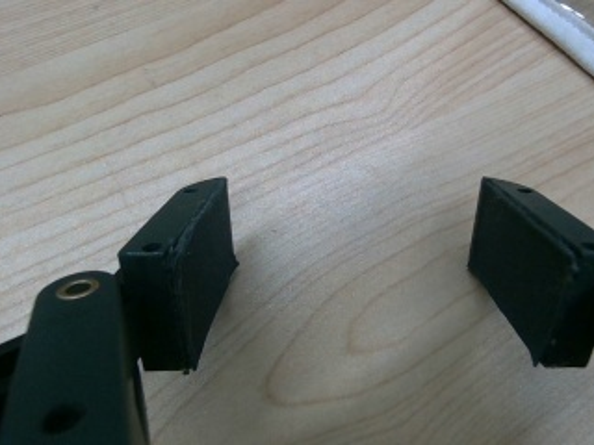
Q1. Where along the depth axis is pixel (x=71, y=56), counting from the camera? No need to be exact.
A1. 145 mm

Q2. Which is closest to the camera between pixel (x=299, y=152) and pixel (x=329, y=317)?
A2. pixel (x=329, y=317)

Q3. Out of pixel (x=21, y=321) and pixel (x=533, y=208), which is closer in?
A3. pixel (x=533, y=208)

